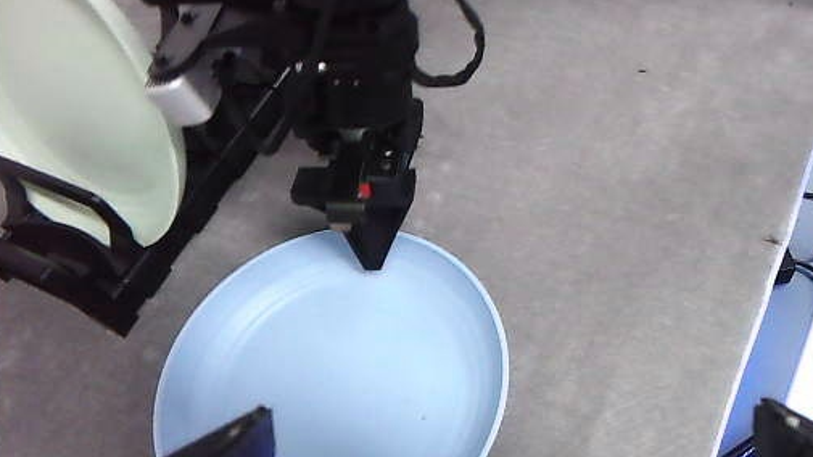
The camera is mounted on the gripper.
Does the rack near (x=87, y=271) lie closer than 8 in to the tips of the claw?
No
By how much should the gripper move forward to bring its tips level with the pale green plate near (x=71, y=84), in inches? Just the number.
13.1
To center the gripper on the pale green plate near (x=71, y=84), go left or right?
left
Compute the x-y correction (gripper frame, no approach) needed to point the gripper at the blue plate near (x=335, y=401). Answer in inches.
left: 4.1, down: 5.6
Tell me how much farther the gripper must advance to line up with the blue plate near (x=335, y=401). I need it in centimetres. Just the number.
25.8
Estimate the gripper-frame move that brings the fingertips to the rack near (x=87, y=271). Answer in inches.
left: 10.7, down: 3.4, forward: 12.7
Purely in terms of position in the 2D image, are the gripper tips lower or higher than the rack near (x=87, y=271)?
Lower
